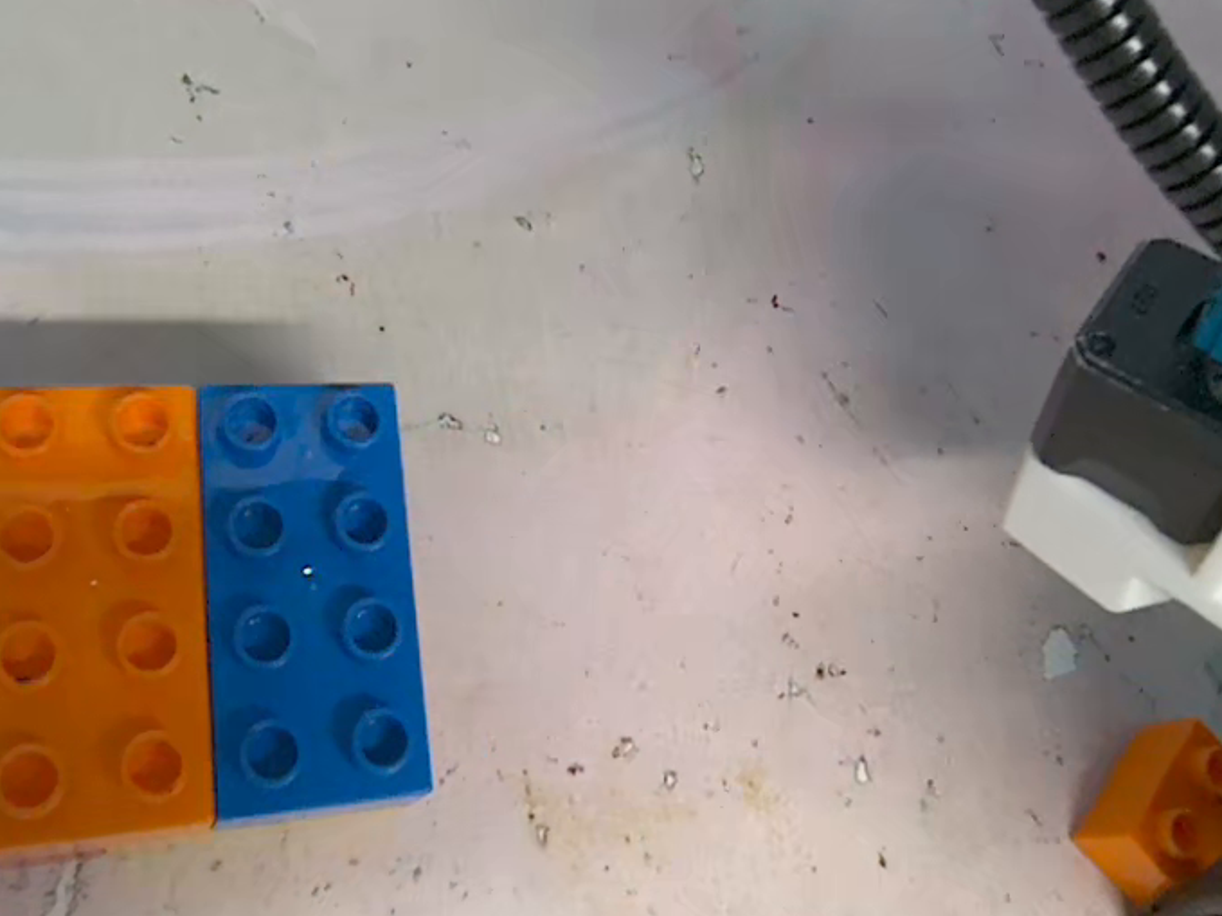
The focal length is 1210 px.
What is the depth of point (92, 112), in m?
0.241
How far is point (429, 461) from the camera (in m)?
0.242
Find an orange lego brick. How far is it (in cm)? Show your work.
Pixel: (87, 463)
Edge pixels: (87, 390), (92, 843)
Size in pixels = sqrt((92 - 87)**2 + (843 - 390)**2) = 453 px
Physical size ~ 6.3 cm
Distance from the camera = focal length * physical size / size in pixels = 1210 * 6.3 / 453 = 16.8 cm
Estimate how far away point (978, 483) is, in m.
0.285
